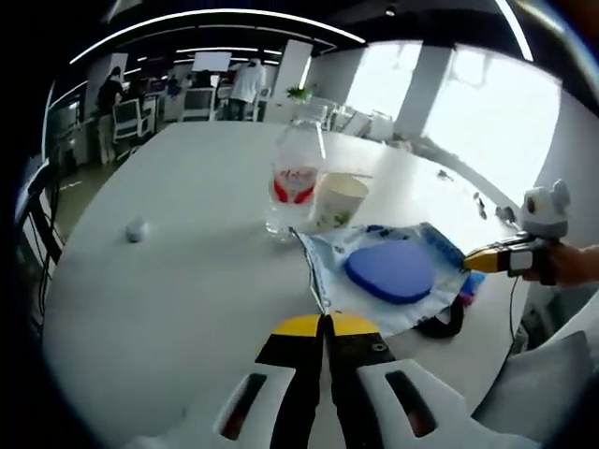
From the viewpoint of this photo, the surface at (192,334) is 13.7cm away.
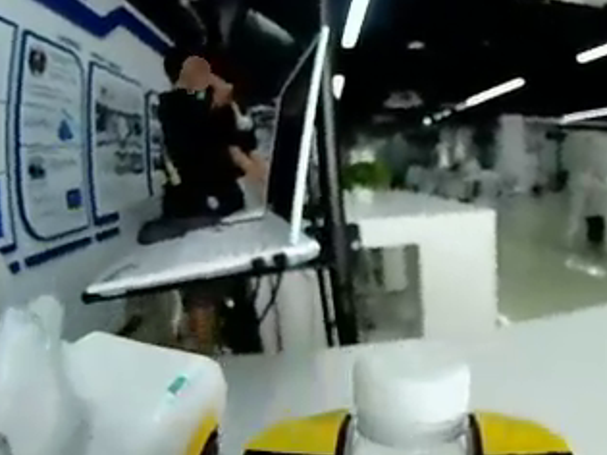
From the viewpoint of this photo, the surface at (482,365) is 41.7cm away.
